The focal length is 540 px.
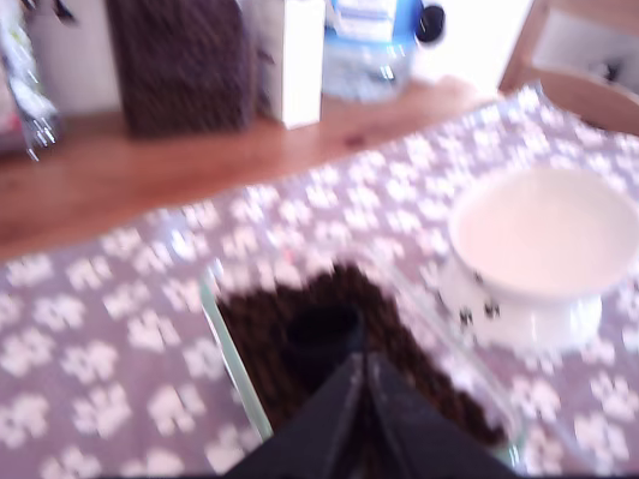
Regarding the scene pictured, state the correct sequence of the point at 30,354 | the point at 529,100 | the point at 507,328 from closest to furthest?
the point at 30,354, the point at 507,328, the point at 529,100

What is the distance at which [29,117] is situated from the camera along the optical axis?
522 millimetres

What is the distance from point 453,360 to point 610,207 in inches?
6.32

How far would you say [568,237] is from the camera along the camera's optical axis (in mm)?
331

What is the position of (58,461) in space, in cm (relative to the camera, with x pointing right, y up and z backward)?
(-12.3, -10.5, -26.3)

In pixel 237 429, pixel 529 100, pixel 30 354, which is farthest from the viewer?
pixel 529 100

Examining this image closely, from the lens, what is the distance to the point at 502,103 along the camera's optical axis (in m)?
0.62

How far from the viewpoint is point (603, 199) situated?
13.48 inches

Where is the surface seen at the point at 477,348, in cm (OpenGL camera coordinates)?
(9.8, -6.8, -33.1)

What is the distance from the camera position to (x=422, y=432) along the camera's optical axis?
9.0 cm

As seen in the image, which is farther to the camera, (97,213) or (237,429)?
(97,213)

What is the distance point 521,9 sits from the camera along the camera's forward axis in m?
0.88

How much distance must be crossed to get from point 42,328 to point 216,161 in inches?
8.39

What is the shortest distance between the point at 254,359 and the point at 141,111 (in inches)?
14.29

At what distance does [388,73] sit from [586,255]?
1.364 feet

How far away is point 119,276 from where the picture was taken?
361 mm

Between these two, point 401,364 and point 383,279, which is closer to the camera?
point 401,364

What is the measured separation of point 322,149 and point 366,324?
0.27 meters

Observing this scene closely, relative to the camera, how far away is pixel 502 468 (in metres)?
0.08

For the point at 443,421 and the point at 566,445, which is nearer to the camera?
the point at 443,421

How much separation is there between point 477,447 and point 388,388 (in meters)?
0.03

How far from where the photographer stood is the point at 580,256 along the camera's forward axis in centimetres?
32.2

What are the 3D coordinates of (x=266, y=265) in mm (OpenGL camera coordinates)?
(-32, -16, -324)
